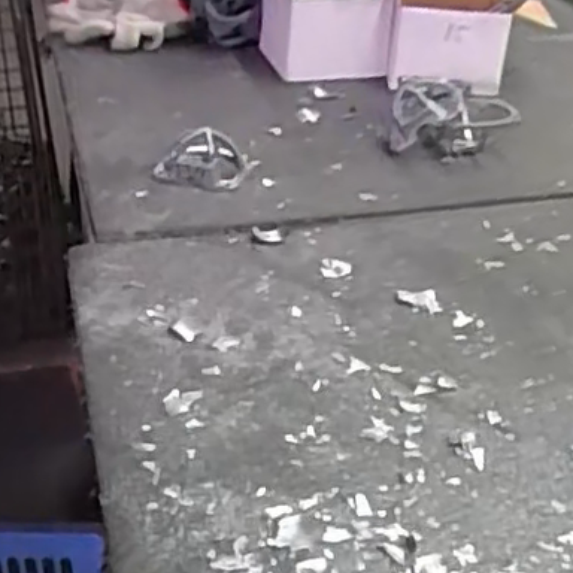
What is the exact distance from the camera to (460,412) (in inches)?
24.21

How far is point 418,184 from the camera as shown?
0.92 m

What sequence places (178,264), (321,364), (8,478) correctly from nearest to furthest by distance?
(321,364) < (178,264) < (8,478)

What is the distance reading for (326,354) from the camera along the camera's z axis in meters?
0.66

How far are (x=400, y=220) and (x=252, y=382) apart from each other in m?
0.28

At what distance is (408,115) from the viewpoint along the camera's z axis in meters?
0.95

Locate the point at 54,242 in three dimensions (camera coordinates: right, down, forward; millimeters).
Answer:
(-451, -86, 1725)

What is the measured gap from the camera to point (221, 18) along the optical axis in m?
1.21

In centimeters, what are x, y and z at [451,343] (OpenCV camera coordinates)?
(12.3, 4.3, 68.2)

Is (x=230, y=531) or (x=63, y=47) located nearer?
(x=230, y=531)

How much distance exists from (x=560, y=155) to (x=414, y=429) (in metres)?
0.50

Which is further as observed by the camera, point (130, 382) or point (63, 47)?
point (63, 47)

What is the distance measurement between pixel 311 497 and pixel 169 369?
15.1cm

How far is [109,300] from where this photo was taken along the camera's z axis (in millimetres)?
691

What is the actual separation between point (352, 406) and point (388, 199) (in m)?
0.31

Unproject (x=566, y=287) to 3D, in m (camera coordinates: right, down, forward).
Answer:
(0.233, 0.001, 0.762)

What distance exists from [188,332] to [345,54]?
0.57 meters

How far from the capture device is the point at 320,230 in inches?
32.18

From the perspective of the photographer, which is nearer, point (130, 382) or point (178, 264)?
point (130, 382)

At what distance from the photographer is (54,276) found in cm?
172.0

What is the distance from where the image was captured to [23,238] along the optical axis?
1740 millimetres

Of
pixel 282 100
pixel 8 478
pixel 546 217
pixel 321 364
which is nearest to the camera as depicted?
pixel 321 364

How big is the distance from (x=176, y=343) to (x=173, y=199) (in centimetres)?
22.7
